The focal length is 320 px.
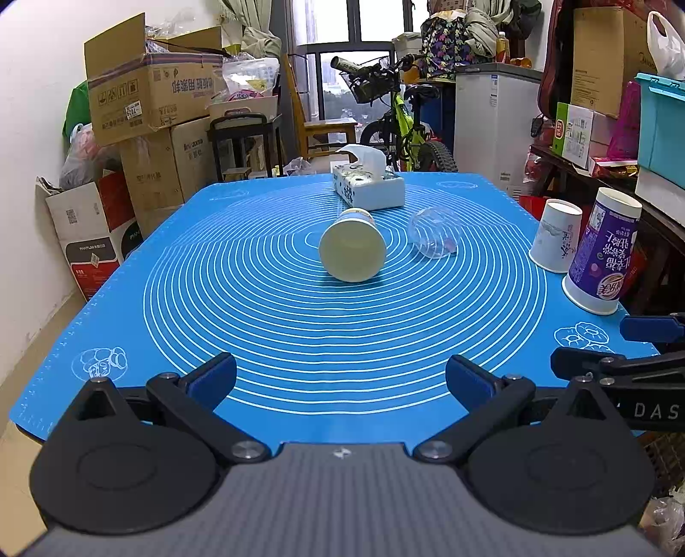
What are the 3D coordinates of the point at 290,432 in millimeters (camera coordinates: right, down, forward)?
(-36, 103, 198)

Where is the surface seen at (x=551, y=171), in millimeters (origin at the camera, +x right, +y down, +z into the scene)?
(835, -439, 1036)

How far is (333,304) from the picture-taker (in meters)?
0.31

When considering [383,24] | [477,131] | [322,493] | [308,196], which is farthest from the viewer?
[383,24]

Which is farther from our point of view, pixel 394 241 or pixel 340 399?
pixel 394 241

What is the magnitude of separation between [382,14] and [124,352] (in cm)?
339.3

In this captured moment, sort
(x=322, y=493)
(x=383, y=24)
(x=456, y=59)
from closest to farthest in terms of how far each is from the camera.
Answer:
(x=322, y=493), (x=456, y=59), (x=383, y=24)

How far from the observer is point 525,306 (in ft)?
0.96

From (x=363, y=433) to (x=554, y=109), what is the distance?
1414 mm

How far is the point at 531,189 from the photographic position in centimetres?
119.4

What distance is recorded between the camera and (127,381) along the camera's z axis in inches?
9.04

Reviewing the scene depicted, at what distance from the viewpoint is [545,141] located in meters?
1.10

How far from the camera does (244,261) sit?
395mm

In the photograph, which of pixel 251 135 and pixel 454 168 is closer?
pixel 454 168

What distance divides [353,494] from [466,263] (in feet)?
1.17

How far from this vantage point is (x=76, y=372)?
23.0cm

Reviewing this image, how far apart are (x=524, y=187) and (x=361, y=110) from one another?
201.7 centimetres

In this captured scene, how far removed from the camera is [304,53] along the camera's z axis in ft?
7.46

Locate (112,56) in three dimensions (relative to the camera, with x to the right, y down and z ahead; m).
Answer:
(-0.642, -0.622, 0.541)

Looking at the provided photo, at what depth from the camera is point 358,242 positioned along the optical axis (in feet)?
1.06

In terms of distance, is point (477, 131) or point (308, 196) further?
point (477, 131)

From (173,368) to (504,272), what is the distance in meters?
0.36

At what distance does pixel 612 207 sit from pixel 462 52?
199.6 centimetres
